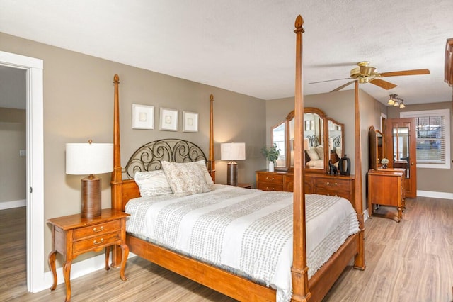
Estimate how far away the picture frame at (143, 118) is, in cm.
359.0
